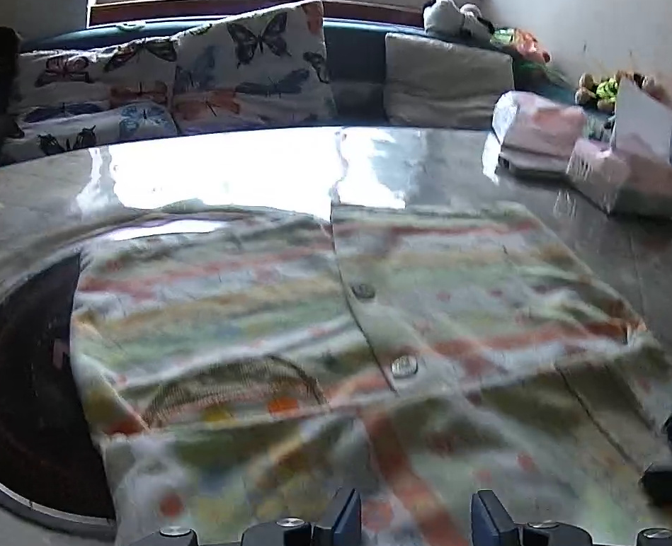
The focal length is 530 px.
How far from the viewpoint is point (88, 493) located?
174 mm

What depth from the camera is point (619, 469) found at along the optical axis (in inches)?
7.22

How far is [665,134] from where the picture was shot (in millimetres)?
508

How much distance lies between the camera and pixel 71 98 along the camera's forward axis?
60.91 inches

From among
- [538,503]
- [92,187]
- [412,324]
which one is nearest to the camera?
[538,503]

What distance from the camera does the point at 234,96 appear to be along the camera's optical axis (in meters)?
1.745

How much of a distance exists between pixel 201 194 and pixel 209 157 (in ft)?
0.303

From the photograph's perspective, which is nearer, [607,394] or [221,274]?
[607,394]

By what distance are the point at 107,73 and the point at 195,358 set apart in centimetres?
169.3

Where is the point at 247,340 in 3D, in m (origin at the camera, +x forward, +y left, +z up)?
(0.256, 0.044, -0.032)

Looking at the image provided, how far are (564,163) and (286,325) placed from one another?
436mm

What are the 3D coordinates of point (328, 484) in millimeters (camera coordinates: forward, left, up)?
(165, 4, -70)

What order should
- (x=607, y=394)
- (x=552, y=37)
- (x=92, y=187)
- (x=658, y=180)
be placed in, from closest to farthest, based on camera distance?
(x=607, y=394), (x=92, y=187), (x=658, y=180), (x=552, y=37)

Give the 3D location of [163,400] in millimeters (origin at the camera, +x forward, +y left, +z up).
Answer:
(211, 75, -51)

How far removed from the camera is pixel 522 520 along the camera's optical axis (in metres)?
0.154

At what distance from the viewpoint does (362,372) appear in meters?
0.237

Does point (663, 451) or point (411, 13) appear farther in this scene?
point (411, 13)

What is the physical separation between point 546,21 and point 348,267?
257.7cm

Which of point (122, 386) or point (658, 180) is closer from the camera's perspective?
point (122, 386)

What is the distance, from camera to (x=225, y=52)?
1.717 metres

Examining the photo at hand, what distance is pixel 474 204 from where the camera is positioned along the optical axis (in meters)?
0.444

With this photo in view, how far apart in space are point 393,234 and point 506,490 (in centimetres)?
21.9

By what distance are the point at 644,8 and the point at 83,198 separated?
225.5 cm
